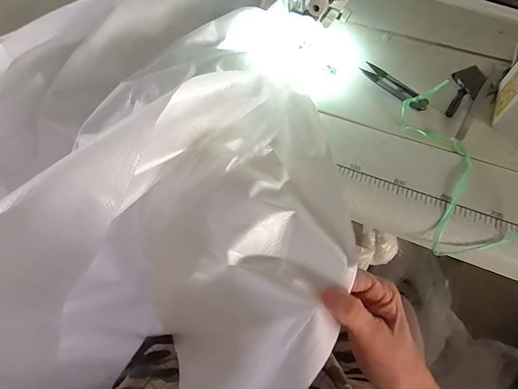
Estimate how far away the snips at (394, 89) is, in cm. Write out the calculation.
Opposite edges: (361, 68), (424, 110)
Physical span ~ 9.6 cm
Apparent span = sqrt((424 - 361)**2 + (110 - 68)**2) = 76 px
Focal length ~ 330 px
Depth = focal length * physical span / apparent span = 330 * 9.6 / 76 = 41.7 cm
